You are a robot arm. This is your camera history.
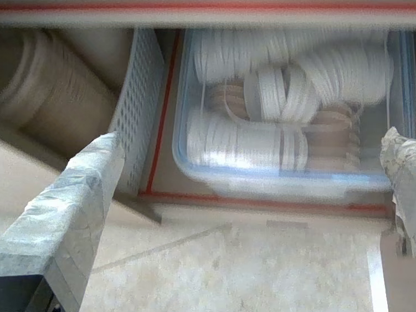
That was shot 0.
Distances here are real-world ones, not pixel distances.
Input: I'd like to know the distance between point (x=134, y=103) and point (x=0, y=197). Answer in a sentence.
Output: It comes to 9.8 inches.
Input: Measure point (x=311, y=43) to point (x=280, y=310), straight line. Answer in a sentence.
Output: It's about 18.9 inches.
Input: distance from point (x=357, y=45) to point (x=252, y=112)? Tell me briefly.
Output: About 7.0 inches apart.
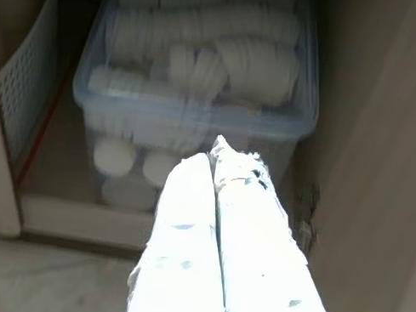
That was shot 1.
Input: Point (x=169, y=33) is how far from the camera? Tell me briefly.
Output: About 31.6 inches.
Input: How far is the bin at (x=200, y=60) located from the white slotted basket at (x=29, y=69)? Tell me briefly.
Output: Best guess: 10.4 inches.
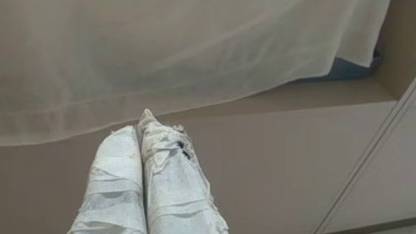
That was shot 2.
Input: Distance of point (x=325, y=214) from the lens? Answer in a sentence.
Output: I'd estimate 45.1 inches.
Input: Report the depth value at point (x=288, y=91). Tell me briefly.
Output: 34.8 inches from the camera.
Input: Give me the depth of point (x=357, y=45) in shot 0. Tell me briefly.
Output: About 19.3 inches from the camera.
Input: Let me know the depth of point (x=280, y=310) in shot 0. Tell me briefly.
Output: Around 26.1 inches.
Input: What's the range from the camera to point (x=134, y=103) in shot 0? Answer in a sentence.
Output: I'd estimate 23.4 inches.
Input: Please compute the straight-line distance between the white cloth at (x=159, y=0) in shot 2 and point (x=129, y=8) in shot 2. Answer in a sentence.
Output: I'd say 1.7 inches.
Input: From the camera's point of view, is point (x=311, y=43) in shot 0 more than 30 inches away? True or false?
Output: False
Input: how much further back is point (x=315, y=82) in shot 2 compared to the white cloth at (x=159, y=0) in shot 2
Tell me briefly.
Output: 9.3 inches more distance.
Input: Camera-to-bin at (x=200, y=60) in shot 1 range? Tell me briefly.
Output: Estimated at 29.7 inches.
